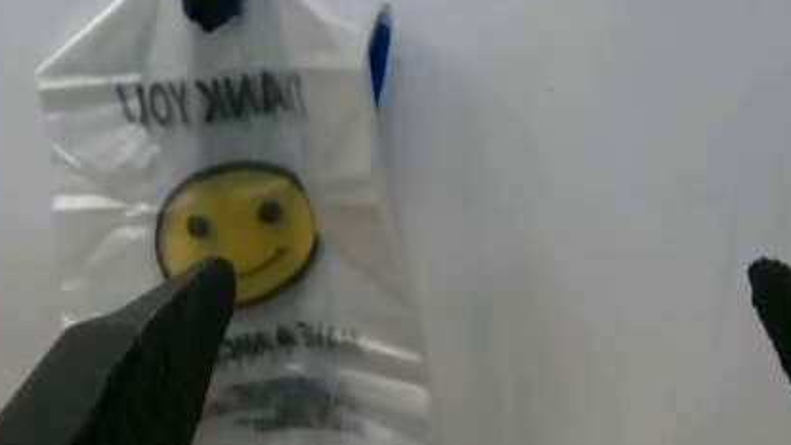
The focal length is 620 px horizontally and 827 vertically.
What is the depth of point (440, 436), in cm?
60.0
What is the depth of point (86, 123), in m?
0.513
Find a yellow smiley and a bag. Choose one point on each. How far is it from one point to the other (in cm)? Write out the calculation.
Yellow smiley: at (243, 212), depth ≈ 52.5 cm
Bag: at (222, 144), depth ≈ 51.2 cm
Difference in the image plane ≈ 4.4 cm
Depth difference = 52.5 − 51.2 = 1.3 cm
Straight-line distance = √(difference in the image plane² + depth difference²) = √(4.4² + 1.3²) = 4.6 cm
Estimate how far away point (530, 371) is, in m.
0.574
